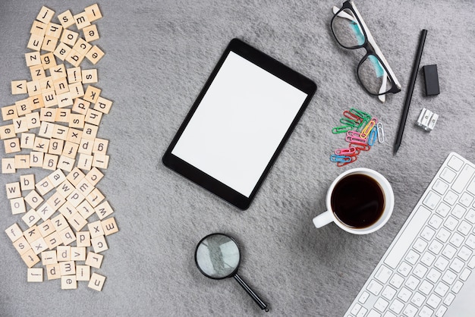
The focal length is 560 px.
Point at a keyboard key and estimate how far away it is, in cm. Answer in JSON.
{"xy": [407, 236], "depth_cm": 77.0}
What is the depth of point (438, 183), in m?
0.774
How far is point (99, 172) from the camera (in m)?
0.800
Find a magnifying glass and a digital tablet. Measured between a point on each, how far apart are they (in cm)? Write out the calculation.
Magnifying glass: at (221, 261), depth ~ 78.0 cm
Digital tablet: at (238, 123), depth ~ 78.6 cm
Difference across the image ~ 19.3 cm
Depth difference = 78.6 - 78.0 = 0.6 cm
Straight-line distance = sqrt(difference across the image**2 + depth difference**2) = sqrt(19.3**2 + 0.6**2) = 19.3 cm
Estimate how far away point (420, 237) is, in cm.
76.6
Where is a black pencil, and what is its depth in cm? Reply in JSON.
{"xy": [410, 90], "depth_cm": 78.5}
